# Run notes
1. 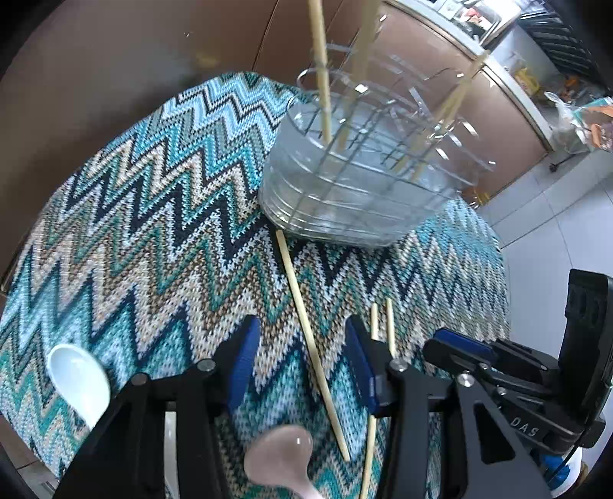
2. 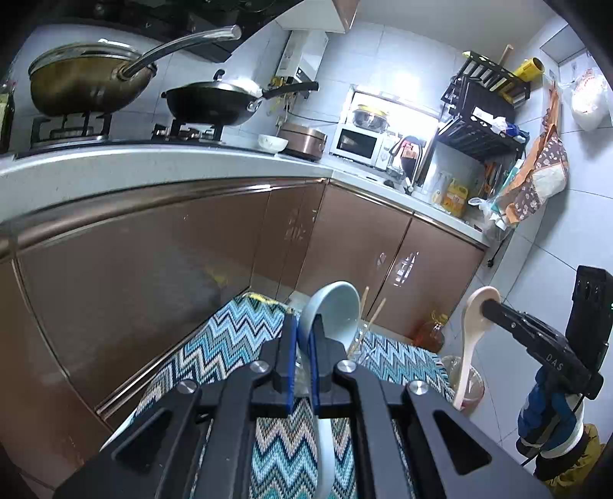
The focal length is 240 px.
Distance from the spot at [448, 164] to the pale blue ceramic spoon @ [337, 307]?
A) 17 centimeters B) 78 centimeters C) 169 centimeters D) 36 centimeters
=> C) 169 centimeters
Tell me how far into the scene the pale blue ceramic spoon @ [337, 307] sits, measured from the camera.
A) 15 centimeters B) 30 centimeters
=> A) 15 centimeters
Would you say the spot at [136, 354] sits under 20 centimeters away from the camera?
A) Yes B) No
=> B) No
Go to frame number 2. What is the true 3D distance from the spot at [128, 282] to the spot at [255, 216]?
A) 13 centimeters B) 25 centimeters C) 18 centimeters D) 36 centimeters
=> D) 36 centimeters
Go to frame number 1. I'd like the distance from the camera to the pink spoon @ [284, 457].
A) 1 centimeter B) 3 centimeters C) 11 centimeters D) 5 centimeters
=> C) 11 centimeters
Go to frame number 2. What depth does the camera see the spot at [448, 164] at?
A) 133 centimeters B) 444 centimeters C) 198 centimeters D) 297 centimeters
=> A) 133 centimeters
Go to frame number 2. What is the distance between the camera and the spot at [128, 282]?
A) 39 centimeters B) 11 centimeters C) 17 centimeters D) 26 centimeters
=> D) 26 centimeters
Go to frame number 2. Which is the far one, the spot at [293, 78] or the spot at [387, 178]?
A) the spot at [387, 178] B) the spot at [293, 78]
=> A) the spot at [387, 178]
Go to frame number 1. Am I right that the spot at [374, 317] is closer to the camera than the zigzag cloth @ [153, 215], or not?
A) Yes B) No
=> B) No
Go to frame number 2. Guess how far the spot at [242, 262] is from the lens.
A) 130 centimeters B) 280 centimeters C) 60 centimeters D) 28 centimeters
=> C) 60 centimeters
